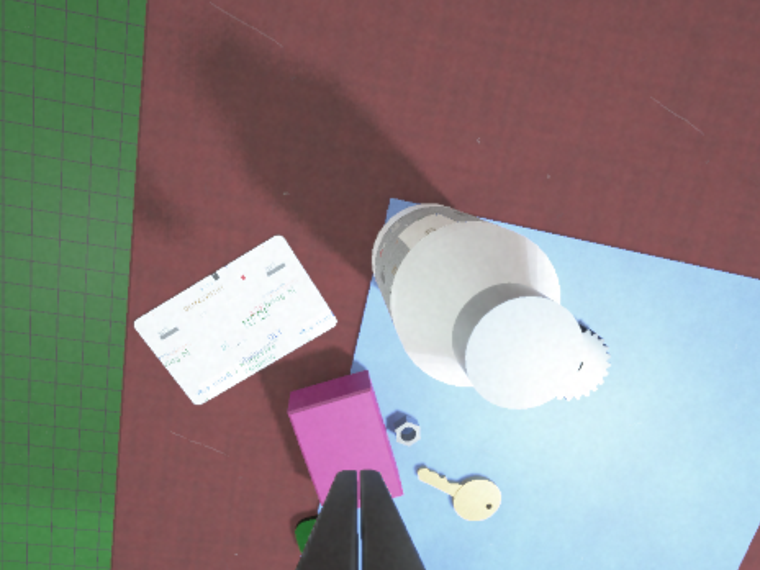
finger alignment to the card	left: 6 centimetres, up: 2 centimetres
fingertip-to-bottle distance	7 centimetres
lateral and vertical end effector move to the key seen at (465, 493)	right: 6 centimetres, down: 8 centimetres
